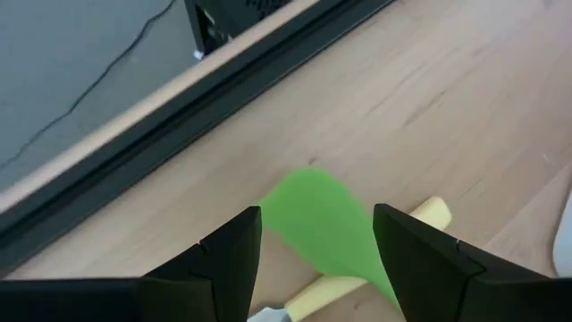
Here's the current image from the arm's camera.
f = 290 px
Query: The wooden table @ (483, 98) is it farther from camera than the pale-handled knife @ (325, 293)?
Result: Yes
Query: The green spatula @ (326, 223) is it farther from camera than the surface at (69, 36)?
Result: No
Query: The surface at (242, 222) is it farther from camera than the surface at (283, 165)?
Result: No
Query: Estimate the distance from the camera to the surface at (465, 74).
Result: 17 cm
